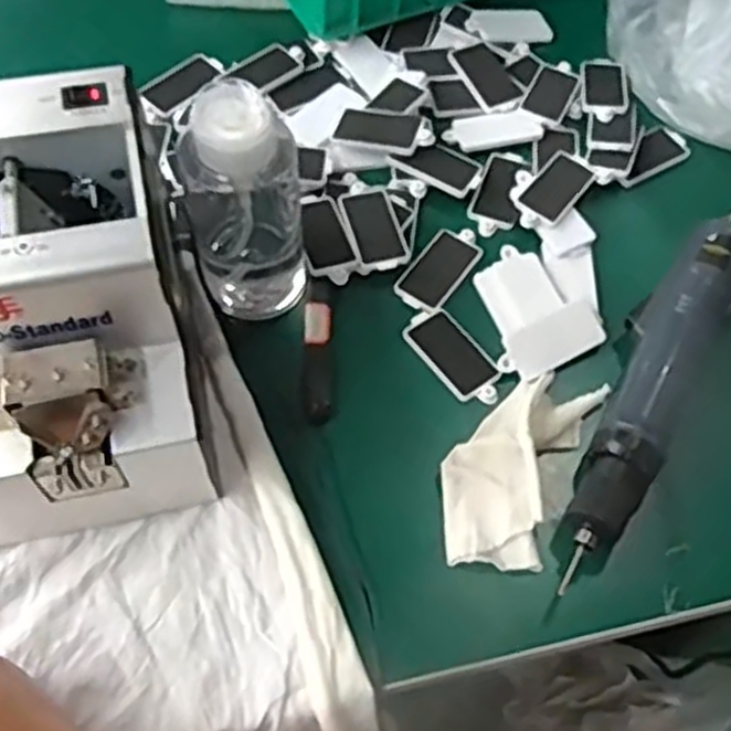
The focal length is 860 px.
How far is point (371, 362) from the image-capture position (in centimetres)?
51.1

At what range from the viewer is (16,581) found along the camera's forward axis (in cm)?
44.2

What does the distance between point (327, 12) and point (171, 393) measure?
13.64 inches

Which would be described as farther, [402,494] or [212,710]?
[402,494]

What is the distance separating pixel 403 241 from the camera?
21.40 inches

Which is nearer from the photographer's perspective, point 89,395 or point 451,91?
point 89,395

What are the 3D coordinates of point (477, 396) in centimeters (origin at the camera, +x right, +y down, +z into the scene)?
(6.6, 1.9, 50.2)

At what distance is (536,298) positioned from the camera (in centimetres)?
52.8

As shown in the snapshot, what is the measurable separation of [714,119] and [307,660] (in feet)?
1.349

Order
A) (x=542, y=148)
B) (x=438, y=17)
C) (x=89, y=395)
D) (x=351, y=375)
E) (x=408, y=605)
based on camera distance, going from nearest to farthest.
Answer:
(x=89, y=395)
(x=408, y=605)
(x=351, y=375)
(x=542, y=148)
(x=438, y=17)

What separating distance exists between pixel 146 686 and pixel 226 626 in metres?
0.047

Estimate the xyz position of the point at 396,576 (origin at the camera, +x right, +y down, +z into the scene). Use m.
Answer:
(0.017, 0.113, 0.452)

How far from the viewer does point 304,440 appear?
1.614 feet

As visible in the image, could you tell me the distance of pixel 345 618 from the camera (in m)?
0.433

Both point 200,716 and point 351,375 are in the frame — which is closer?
point 200,716

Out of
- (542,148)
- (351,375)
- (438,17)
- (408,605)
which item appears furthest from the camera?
(438,17)

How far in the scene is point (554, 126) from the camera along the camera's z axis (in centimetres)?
60.1

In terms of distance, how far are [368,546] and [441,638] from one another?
0.208ft

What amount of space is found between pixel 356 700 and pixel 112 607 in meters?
0.133

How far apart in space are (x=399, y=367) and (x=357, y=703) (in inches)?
7.55

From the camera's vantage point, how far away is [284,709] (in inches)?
16.34

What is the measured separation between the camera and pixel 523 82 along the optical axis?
2.087 ft

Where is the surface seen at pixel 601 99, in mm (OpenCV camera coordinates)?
(168, -189, 613)
